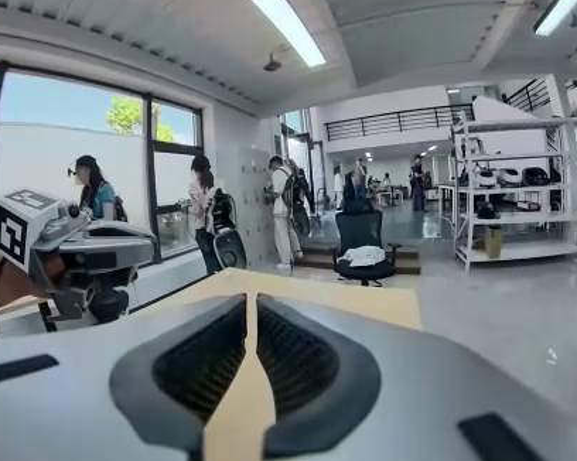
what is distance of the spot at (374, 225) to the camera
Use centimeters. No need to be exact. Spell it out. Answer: Two hundred twenty-seven centimetres.
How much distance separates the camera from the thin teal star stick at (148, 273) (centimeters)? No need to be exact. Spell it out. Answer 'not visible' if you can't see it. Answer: not visible
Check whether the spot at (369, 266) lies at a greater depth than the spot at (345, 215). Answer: No.
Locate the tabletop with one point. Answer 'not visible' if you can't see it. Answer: (365, 303)
